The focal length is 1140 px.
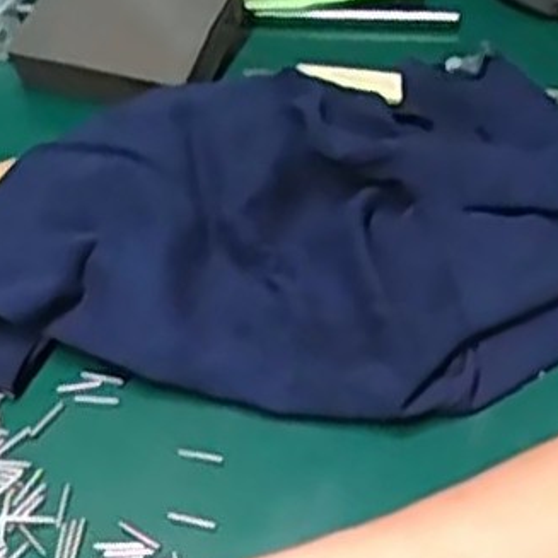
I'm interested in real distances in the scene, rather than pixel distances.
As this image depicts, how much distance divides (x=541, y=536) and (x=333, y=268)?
6.39 inches

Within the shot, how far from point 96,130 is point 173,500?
6.60 inches

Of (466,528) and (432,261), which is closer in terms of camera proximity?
(466,528)

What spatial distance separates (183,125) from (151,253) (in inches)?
2.57

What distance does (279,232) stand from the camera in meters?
0.47

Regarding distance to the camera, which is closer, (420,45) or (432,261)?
(432,261)

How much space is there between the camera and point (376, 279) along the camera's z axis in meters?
0.44

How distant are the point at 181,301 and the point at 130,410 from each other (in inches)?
1.85

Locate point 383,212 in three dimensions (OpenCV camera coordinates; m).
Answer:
(0.041, -0.027, 0.460)

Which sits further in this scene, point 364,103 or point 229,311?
point 364,103

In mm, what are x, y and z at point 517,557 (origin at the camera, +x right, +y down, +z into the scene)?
(64, 75, 314)

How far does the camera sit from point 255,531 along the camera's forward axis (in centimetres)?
39.1

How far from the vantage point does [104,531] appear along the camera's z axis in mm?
394

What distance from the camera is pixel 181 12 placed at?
0.54 meters

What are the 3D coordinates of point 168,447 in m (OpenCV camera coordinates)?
(-0.041, 0.062, 0.416)

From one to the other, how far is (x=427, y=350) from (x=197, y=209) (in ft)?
0.37

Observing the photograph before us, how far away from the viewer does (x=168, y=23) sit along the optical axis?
0.54m

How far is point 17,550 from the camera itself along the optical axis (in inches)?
15.45

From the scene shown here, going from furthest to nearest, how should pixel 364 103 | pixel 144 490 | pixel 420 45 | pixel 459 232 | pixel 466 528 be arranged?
pixel 420 45, pixel 364 103, pixel 459 232, pixel 144 490, pixel 466 528

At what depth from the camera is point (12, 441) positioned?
422 mm

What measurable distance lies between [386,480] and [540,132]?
167 millimetres

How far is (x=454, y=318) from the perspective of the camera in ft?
1.41

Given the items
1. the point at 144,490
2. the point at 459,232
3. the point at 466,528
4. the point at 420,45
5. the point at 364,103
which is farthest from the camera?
the point at 420,45
